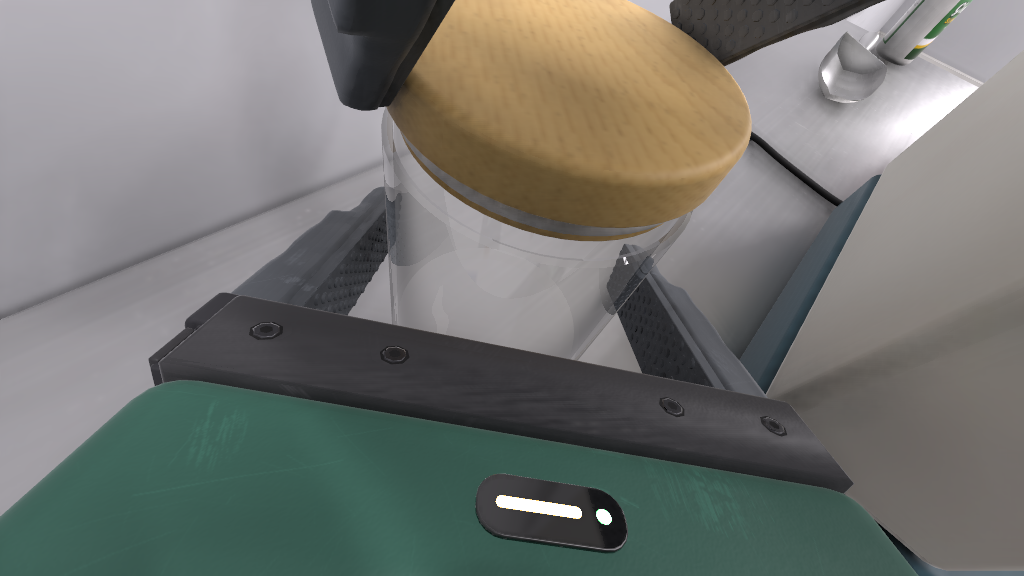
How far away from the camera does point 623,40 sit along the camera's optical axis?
11.4 cm

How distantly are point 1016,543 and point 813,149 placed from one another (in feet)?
1.342

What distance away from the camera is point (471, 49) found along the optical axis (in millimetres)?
92

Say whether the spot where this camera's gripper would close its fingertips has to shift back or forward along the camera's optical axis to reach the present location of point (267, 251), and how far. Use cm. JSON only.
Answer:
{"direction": "forward", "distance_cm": 3.0}

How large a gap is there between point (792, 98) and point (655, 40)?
48.8cm

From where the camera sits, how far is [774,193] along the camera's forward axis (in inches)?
13.91

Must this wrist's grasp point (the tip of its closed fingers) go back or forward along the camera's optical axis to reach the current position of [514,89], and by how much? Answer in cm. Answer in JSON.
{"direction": "back", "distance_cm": 9.8}

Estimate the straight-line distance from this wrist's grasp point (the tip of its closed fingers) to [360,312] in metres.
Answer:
0.086

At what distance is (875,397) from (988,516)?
43mm

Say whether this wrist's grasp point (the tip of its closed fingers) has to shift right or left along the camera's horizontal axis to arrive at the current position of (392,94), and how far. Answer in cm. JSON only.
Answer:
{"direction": "left", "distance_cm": 2.5}

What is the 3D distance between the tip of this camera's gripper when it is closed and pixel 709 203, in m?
0.217

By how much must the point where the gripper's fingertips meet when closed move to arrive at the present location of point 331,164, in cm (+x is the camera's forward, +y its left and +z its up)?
(6.0, 10.8, 5.4)

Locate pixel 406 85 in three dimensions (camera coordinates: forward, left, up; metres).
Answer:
(0.083, 0.022, 0.042)

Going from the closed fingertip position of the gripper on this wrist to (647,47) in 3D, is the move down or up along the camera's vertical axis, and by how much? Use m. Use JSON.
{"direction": "up", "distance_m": 0.047}

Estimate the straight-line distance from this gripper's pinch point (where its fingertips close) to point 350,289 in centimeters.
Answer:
8.0

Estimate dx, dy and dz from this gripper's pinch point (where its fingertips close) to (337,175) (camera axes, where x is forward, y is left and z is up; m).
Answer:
(0.069, 0.109, 0.049)

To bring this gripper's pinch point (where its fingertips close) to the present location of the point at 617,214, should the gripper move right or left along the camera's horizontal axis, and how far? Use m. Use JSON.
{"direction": "right", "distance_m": 0.024}

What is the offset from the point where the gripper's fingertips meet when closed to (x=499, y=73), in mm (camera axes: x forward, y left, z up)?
(-96, 2, 26)

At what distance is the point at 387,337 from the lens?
71 mm

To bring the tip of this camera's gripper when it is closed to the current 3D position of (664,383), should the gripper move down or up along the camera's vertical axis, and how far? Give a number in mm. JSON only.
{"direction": "down", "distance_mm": 40}
